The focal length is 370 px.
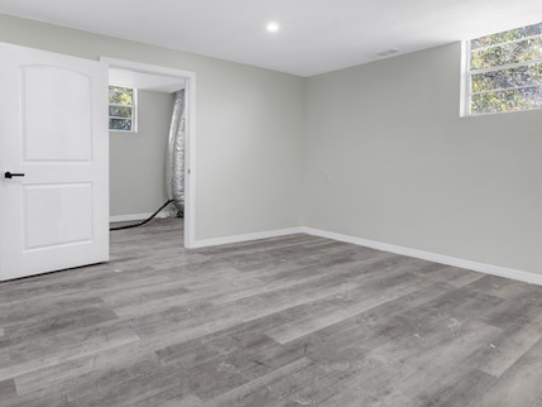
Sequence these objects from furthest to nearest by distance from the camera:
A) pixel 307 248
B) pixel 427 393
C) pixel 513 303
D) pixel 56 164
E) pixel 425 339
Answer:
1. pixel 307 248
2. pixel 56 164
3. pixel 513 303
4. pixel 425 339
5. pixel 427 393

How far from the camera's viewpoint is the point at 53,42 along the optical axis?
367 centimetres

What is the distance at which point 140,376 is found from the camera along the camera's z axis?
1.98 meters

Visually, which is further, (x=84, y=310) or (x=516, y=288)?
(x=516, y=288)

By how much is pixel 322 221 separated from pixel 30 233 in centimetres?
374

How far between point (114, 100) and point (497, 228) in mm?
6550

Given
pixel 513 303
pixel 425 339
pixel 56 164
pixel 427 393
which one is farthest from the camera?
pixel 56 164

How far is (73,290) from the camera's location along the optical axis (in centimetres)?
325

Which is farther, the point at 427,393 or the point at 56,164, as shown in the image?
the point at 56,164

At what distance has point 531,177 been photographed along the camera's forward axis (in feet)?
11.5

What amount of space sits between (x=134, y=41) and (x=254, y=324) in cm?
341

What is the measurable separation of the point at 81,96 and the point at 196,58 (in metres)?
1.54

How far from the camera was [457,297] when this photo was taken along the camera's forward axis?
3.15 m

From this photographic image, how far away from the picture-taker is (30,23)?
3531 mm

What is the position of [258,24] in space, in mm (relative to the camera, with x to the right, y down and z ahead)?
(-127, -1786, 3597)

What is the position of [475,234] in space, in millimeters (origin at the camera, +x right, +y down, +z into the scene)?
(2176, 319, 3953)

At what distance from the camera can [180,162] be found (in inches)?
281

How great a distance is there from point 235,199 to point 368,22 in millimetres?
2836

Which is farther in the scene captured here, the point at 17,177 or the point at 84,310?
the point at 17,177

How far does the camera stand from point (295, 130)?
5.82 metres

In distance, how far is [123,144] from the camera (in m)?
7.06

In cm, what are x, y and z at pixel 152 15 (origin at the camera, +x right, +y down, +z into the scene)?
(-111, -176, 339)

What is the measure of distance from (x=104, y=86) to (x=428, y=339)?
12.3 feet
